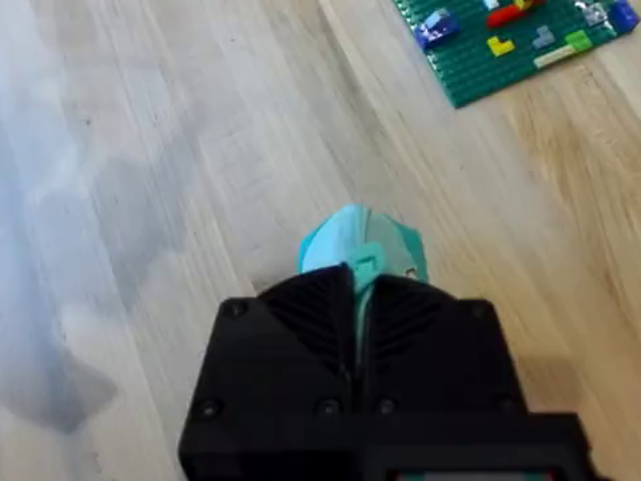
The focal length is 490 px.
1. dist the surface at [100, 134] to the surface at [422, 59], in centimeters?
26.4 cm
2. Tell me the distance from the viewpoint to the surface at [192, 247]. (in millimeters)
367 mm
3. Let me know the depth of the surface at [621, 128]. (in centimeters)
35.6 cm
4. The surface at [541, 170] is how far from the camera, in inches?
14.0 in
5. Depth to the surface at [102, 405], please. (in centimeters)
34.6 cm
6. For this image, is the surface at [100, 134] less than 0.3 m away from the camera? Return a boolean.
false
